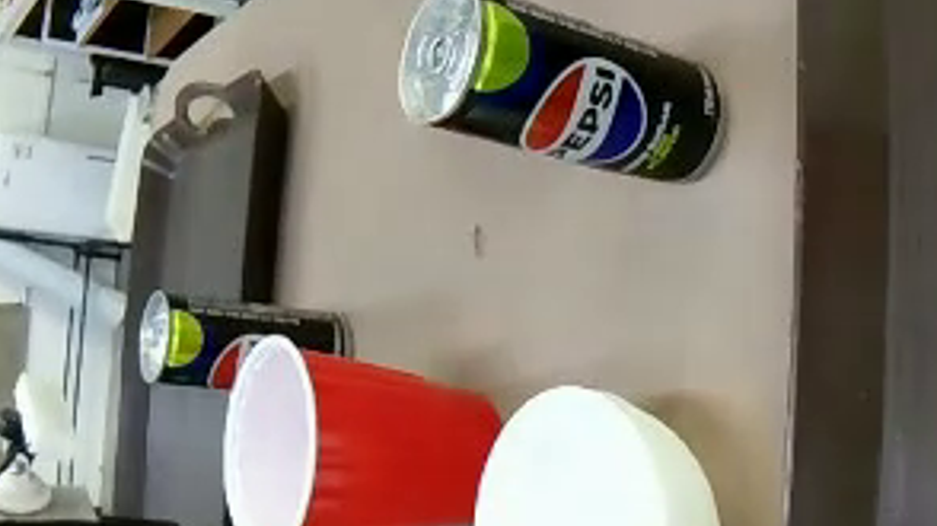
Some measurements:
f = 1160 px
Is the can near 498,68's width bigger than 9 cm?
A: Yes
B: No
B: No
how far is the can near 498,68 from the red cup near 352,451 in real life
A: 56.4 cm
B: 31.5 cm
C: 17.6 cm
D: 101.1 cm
C: 17.6 cm
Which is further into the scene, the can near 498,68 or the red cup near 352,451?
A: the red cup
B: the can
A: the red cup
